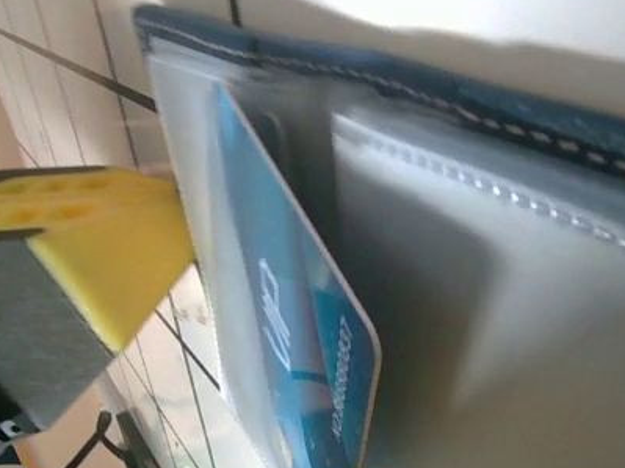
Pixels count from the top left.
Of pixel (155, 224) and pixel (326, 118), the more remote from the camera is pixel (155, 224).
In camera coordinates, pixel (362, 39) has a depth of 8.5 cm.
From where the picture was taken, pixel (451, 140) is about 7.0 cm away.
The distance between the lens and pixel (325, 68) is 8.9 cm.
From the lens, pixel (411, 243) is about 8.2 cm away.
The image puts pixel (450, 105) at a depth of 7.1 cm.
